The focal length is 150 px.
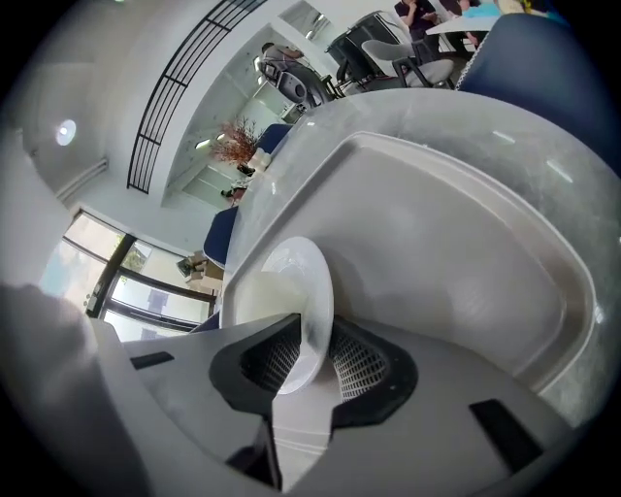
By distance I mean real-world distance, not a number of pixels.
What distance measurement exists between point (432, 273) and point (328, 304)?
2.92 inches

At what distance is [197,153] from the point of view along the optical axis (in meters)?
3.630

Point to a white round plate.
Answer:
(318, 299)

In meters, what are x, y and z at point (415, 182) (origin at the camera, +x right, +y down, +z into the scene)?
(0.088, -0.054, 0.105)

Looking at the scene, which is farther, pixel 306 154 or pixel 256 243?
pixel 306 154

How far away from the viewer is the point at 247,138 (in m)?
0.461

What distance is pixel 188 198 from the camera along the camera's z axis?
3899mm

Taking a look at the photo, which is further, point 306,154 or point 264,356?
point 306,154

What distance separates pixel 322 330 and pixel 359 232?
3.52 inches

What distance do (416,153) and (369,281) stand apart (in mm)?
124

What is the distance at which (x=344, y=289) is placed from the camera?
0.400 feet

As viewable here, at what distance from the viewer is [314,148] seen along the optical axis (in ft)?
0.985

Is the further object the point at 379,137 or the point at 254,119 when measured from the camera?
the point at 254,119

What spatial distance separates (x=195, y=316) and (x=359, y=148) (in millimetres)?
4056

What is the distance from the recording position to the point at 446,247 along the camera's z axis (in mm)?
77

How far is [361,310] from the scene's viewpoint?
0.105m

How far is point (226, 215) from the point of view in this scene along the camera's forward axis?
69.2 centimetres

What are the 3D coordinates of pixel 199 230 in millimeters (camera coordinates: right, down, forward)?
(-3376, -432, 3699)
